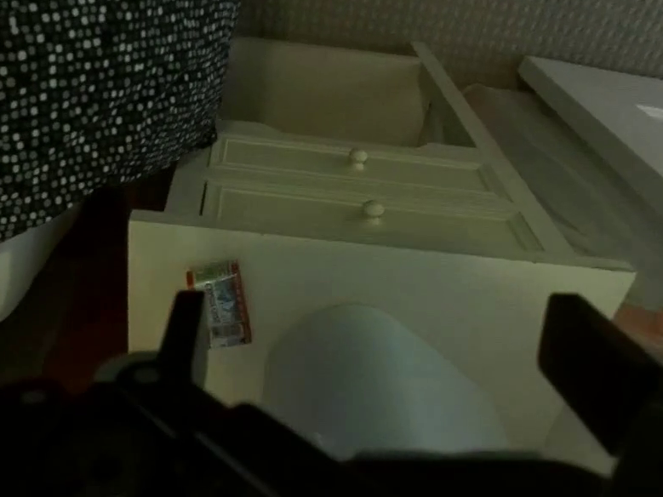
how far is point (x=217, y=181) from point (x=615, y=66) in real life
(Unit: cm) Approx. 81.1 centimeters.
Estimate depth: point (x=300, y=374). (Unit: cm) Approx. 47.2 centimeters.
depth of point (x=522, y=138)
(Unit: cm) Approx. 92.4 centimeters.
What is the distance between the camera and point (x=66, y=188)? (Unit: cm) Approx. 40.7 centimeters.
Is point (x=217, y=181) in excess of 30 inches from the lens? No.
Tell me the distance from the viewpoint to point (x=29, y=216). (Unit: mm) Approx. 397 millimeters.
